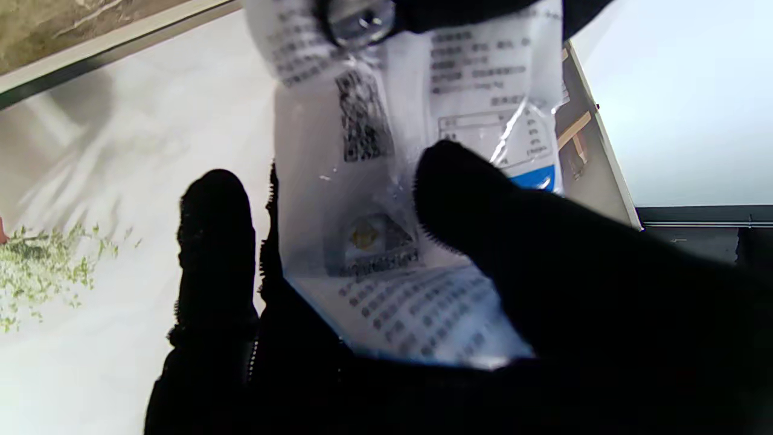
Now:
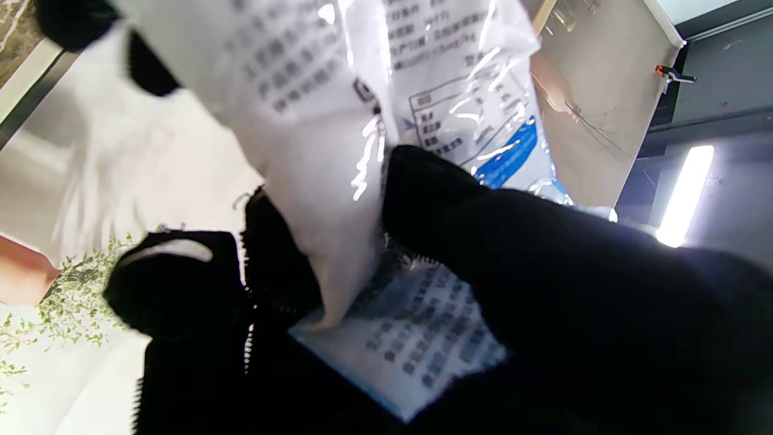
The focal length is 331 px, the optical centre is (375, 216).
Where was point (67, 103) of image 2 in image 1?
[102, 88]
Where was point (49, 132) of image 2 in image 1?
[72, 105]
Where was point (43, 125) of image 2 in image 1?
[69, 97]
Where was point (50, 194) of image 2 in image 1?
[41, 160]
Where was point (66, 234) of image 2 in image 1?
[36, 203]
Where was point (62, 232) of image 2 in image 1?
[31, 200]
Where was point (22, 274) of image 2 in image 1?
out of view
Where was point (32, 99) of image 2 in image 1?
[72, 73]
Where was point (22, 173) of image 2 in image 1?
[23, 132]
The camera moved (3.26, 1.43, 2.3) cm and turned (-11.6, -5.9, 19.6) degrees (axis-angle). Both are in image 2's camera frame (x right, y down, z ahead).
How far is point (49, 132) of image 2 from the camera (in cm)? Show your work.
Same point in image 1: (72, 105)
Lens distortion: small
Without the rotation = (72, 105) rotated by (11.6, 5.9, -19.6) degrees = (86, 143)
Parallax in x = 86 - 49 = 37 px
Pixels from centre = 86 - 375 = -289 px
Depth = (focal length * move right - pixels from centre * move ahead) / parallax = (331 * 3.26 - (-289) * 2.3) / 37 = (1079.06 - (-664.7)) / 37 = 1743.76 / 37 = 47.1 cm
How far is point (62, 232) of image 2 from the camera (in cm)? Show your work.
Same point in image 1: (31, 200)
Lens distortion: small
Without the rotation = (31, 200) rotated by (11.6, 5.9, -19.6) degrees = (98, 239)
Parallax in x = 98 - 62 = 36 px
Pixels from centre = 98 - 375 = -277 px
Depth = (focal length * move right - pixels from centre * move ahead) / parallax = (331 * 3.26 - (-277) * 2.3) / 36 = (1079.06 - (-637.1)) / 36 = 1716.16 / 36 = 47.7 cm
